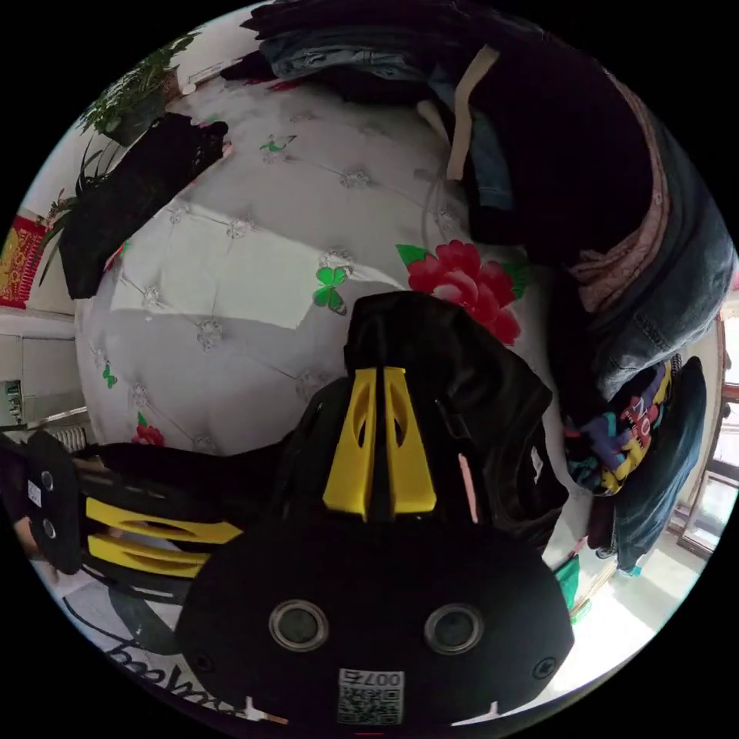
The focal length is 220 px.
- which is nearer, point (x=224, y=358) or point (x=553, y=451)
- point (x=224, y=358)
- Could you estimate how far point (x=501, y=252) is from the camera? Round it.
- ~8 inches
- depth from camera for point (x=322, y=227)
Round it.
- ~7 inches
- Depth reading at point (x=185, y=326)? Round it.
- ~7 inches
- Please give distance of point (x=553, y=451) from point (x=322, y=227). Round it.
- ~15 inches
